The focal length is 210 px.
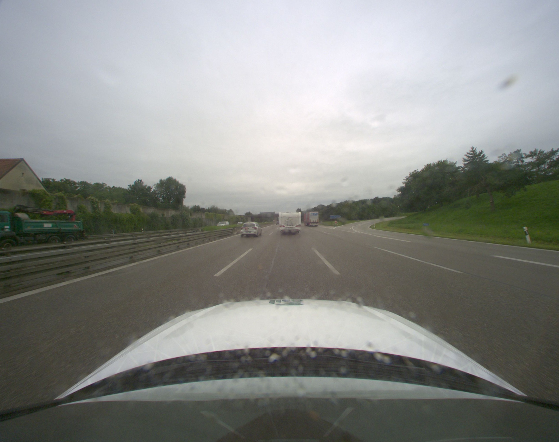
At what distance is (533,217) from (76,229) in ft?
151

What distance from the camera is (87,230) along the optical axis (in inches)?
886

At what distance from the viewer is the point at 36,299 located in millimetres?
4270

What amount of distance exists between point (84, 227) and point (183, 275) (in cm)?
2417

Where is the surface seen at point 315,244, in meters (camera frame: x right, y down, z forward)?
(2.07, 1.58, 13.60)

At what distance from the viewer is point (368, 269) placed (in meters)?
6.44

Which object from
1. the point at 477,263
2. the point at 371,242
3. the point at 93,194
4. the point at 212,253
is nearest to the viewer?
the point at 477,263

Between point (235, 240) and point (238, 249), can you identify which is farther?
point (235, 240)

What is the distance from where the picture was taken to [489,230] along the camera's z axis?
1878cm

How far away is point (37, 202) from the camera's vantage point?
83.8 ft

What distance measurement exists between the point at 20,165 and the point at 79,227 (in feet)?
66.3

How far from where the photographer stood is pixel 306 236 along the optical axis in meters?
22.2

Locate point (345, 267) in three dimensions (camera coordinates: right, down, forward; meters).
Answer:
(2.02, 1.52, 6.75)

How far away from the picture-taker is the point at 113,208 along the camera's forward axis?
3832cm

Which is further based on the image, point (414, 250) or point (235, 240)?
point (235, 240)

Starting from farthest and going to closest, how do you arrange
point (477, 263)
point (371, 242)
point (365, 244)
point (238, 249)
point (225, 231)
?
point (225, 231) > point (371, 242) > point (365, 244) > point (238, 249) > point (477, 263)

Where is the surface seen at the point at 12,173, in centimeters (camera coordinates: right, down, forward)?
(-3732, -630, 2883)

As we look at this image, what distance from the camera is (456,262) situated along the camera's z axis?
7250 mm

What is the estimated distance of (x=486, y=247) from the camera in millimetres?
11088

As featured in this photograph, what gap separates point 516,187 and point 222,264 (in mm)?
36275

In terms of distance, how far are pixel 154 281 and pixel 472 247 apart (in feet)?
47.7

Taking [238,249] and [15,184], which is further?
[15,184]

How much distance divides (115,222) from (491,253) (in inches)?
1893
